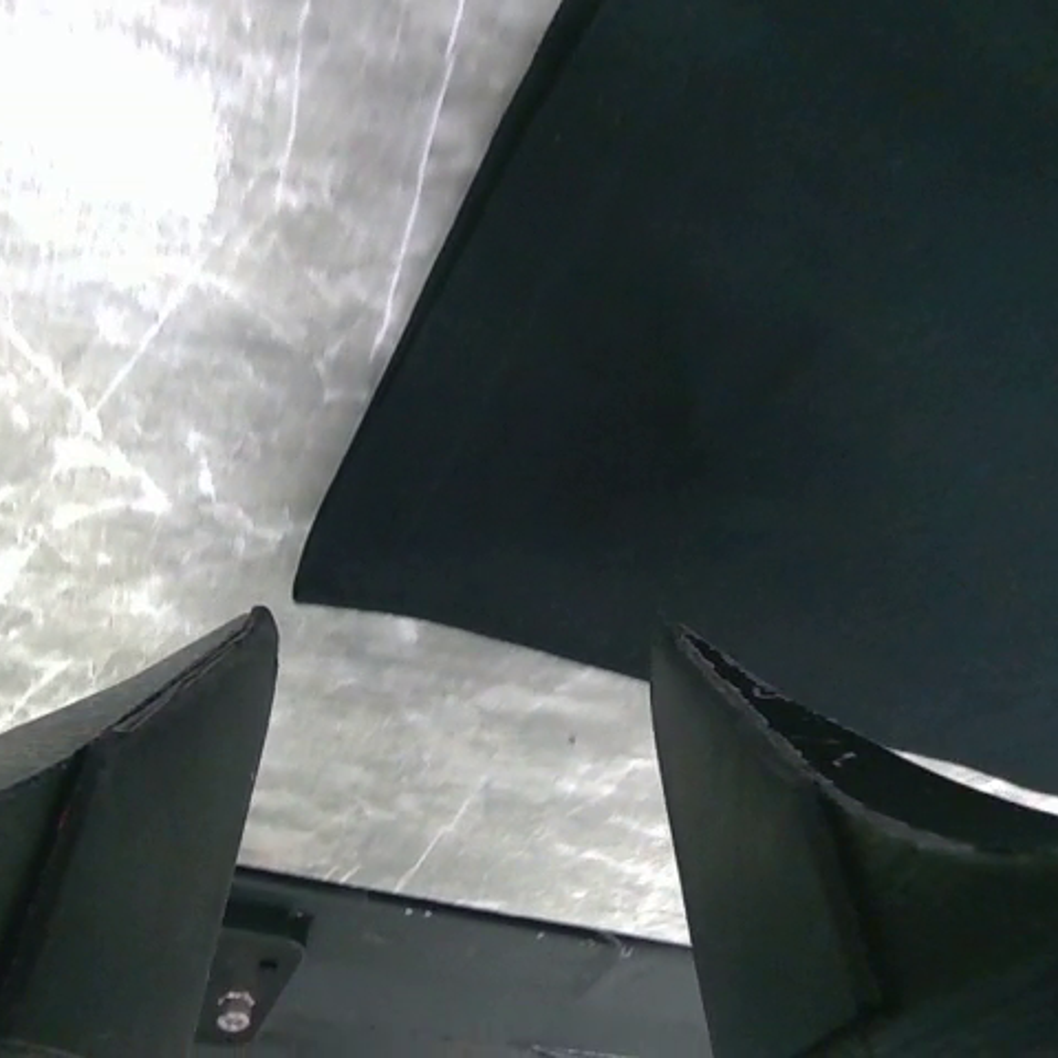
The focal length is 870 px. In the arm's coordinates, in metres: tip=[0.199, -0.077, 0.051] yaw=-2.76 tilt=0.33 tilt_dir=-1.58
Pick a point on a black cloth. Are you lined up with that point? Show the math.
Black cloth: pixel (799, 353)
Going straight down, the gripper lands at: (443, 502)
Offset right in the image ≈ 0.073 m
Offset up in the image ≈ 0.032 m
Image right, in the arm's axes = (cos(yaw), sin(yaw)) = (cos(-2.76), sin(-2.76)) = (-0.928, -0.372)
Image up, in the arm's axes = (-sin(yaw), cos(yaw)) = (0.372, -0.928)
Move = offset right · image right + offset up · image up = 0.073 · (-0.928, -0.372) + 0.032 · (0.372, -0.928) = (-0.056, -0.057) m
New position = tip + move = (0.199, -0.077) + (-0.056, -0.057) = (0.143, -0.134) m
Distance to move = √((-0.056)² + (-0.057)²) = 0.080 m
Lined up (within 0.02 m)? 0.080 ≥ 0.02, so no
